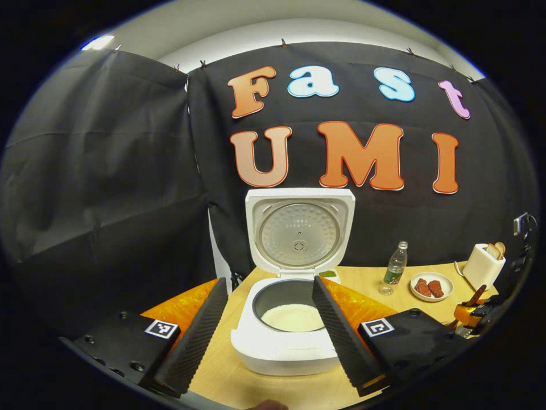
> Looking at this photo, would you say the spot at pixel x=215, y=266 is nearer to the camera than the spot at pixel x=342, y=91? Yes or no?
no
> The spot at pixel x=204, y=214 vs the spot at pixel x=384, y=279: is the first one nearer the camera? Yes or no?
no
> Which is nearer in depth, the spot at pixel x=287, y=156 or the spot at pixel x=252, y=302?
spot at pixel x=252, y=302
> Looking at this photo, what's the depth of the spot at pixel x=397, y=132 in inches? Leave out the unit.
21.9
> Could you tell me how far apart the spot at pixel x=397, y=132 and the spot at pixel x=204, y=214 really are in inches? Leave out the unit.
43.7
